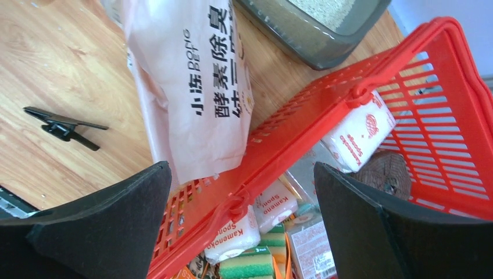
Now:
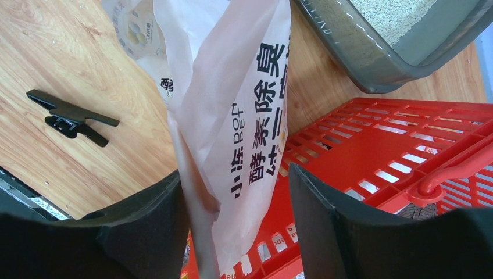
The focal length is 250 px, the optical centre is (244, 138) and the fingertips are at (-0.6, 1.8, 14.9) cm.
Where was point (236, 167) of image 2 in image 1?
[195, 89]
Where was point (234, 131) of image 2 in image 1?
[187, 58]
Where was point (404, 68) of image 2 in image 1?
[344, 41]
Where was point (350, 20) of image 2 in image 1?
[286, 9]
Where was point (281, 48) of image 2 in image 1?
[224, 12]
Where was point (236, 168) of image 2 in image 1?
[195, 90]
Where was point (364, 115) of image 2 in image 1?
[318, 86]
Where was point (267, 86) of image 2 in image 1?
[219, 40]
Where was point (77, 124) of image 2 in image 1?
[70, 130]
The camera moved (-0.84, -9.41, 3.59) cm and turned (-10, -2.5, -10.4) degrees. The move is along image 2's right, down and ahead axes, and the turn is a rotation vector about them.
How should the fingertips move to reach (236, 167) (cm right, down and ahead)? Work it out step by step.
In image 1: (195, 89)
Lens distortion: small
With the camera's turn undone = (195, 89) rotated by (10, 2.5, 10.4) degrees = (218, 35)
Disparity in y = 35 − 167 = -132 px
Pixels from centre = 35 − 138 = -103 px
Depth = (focal length × move down − pixels from centre × move ahead) ÷ disparity = (250 × (-9.41) − (-103) × 3.59) ÷ (-132) = (-2352.5 − (-369.77)) ÷ (-132) = -1982.73 ÷ (-132) = 15.0 cm
Right of the camera = (x − centre x) × depth ÷ focal length = (236 − 244) × 15.0 ÷ 250 = -0.5 cm
Down from the camera = (y − centre y) × depth ÷ focal length = (167 − 138) × 15.0 ÷ 250 = 1.7 cm
Offset = (right, down, depth) − fingertips = (-0.5, 1.7, 15.0) − (-0.6, 1.8, 14.9) = (0.1, -0.1, 0.1) cm
If I closed now, would that point be between the fingertips? yes
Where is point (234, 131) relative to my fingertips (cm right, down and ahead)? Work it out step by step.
In image 1: (187, 58)
Lens distortion: small
With the camera's turn undone = (187, 58) rotated by (10, 2.5, 10.4) degrees = (215, -1)
Disparity in y = -1 − 131 = -132 px
Pixels from centre = -1 − 138 = -139 px
Depth = (focal length × move down − pixels from centre × move ahead) ÷ disparity = (250 × (-9.41) − (-139) × 3.59) ÷ (-132) = (-2352.5 − (-499.01)) ÷ (-132) = -1853.49 ÷ (-132) = 14.0 cm
Right of the camera = (x − centre x) × depth ÷ focal length = (234 − 244) × 14.0 ÷ 250 = -0.6 cm
Down from the camera = (y − centre y) × depth ÷ focal length = (131 − 138) × 14.0 ÷ 250 = -0.4 cm
Offset = (right, down, depth) − fingertips = (-0.6, -0.4, 14.0) − (-0.6, 1.8, 14.9) = (0.0, -2.2, -0.9) cm
If I closed now, would that point be between the fingertips? no
